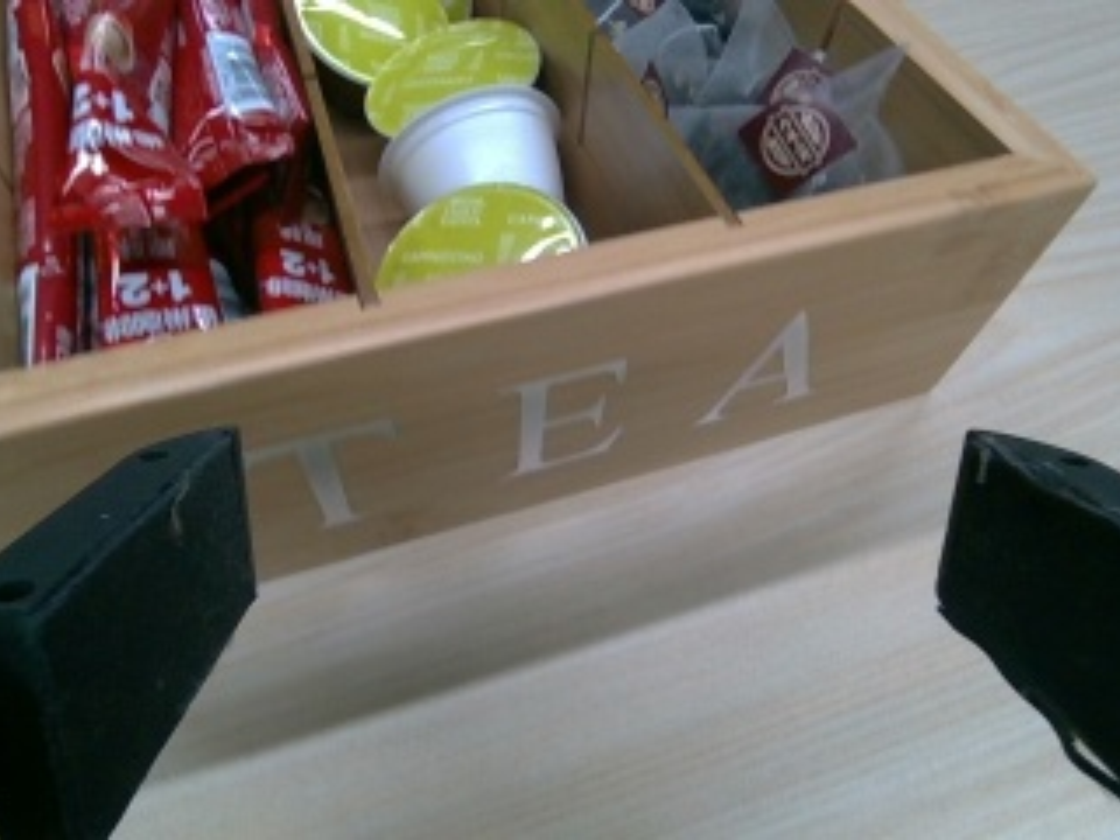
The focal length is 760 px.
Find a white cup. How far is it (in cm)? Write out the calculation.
Position in the image: (481, 141)
Edges: (388, 153), (555, 141)
Size in pixels = sqrt((555 - 388)**2 + (153 - 141)**2) = 167 px
Physical size ~ 4.4 cm
Distance from the camera = focal length * physical size / size in pixels = 760 * 4.4 / 167 = 20.0 cm
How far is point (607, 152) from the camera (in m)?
0.192
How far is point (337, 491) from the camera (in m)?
0.157
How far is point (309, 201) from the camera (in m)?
0.185
